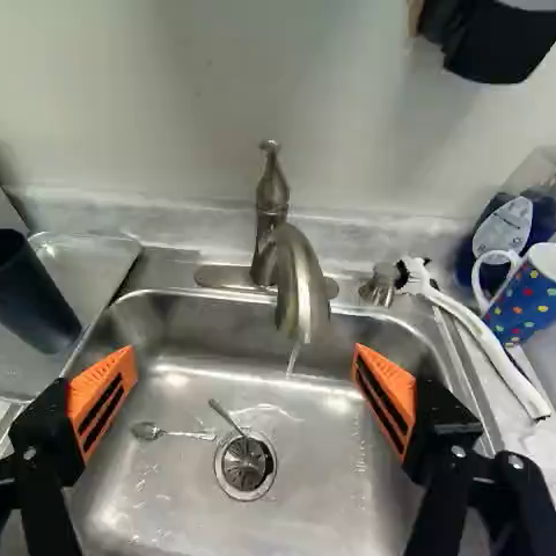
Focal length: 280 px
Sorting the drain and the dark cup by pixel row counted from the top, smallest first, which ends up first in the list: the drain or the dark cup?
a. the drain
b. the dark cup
b
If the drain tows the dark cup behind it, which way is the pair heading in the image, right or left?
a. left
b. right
b
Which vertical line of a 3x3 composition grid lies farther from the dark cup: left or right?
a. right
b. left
a
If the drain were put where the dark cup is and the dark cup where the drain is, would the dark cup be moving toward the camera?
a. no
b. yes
a
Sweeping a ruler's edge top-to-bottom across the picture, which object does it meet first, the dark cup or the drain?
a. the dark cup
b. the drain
a
